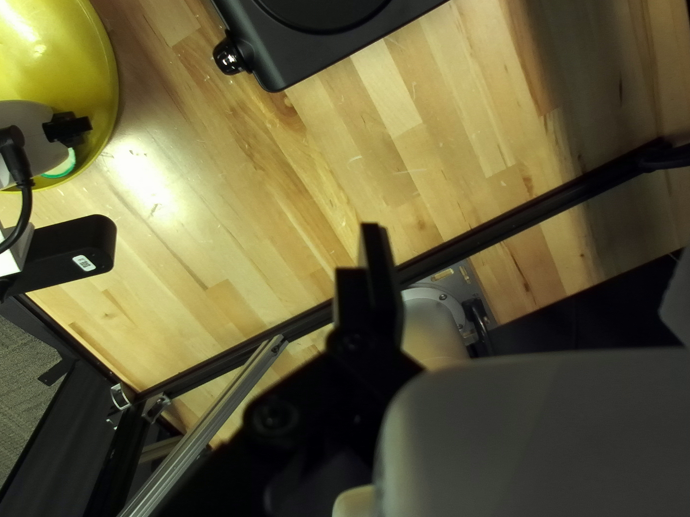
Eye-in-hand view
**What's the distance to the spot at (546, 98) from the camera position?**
That's 529 mm.

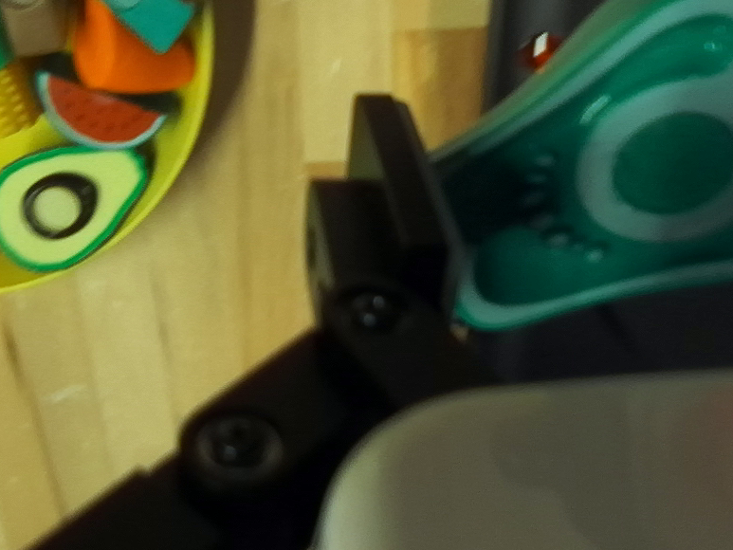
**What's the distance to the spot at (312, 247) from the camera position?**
That's 140 mm.

